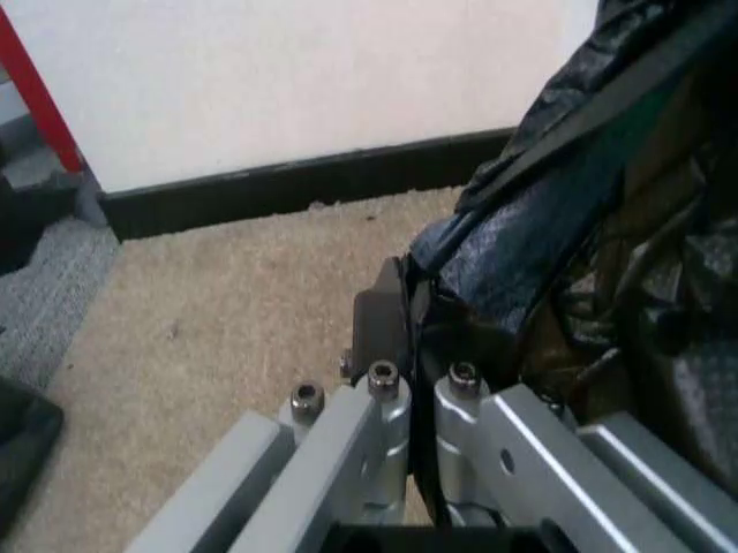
| camera depth of pixel [115, 303] | 41.4 cm |
| nearer item, pixel [99, 515] vs pixel [261, 93] | pixel [99, 515] |
| pixel [99, 515]–pixel [388, 175] distance | 37.3 cm |
| lens-to-pixel [197, 30] distance | 36.7 cm |
| depth reading for pixel [388, 175] | 45.7 cm |
| pixel [91, 39] depth (from camera) | 36.9 cm |
